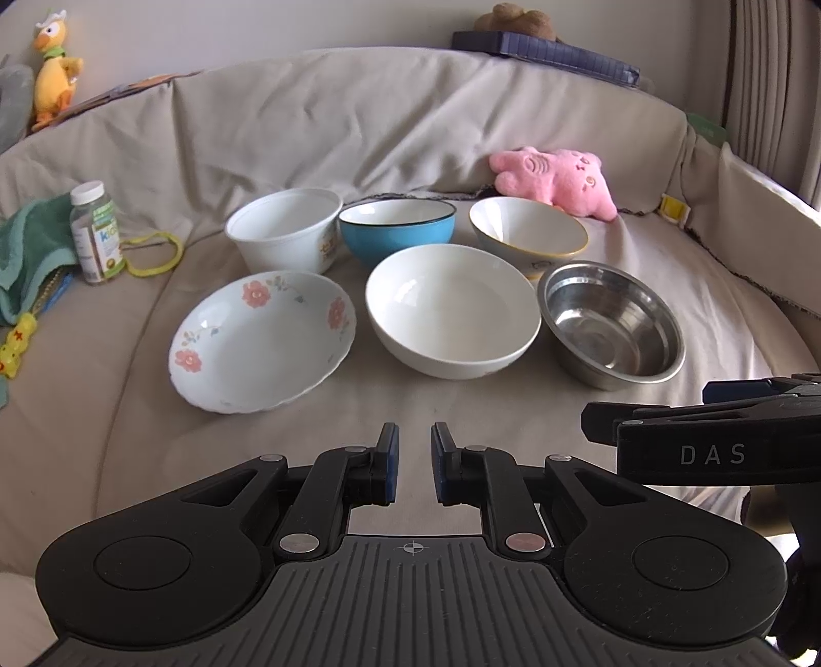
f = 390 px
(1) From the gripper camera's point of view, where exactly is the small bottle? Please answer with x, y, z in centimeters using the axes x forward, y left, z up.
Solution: (42.1, 48.2, 15.9)
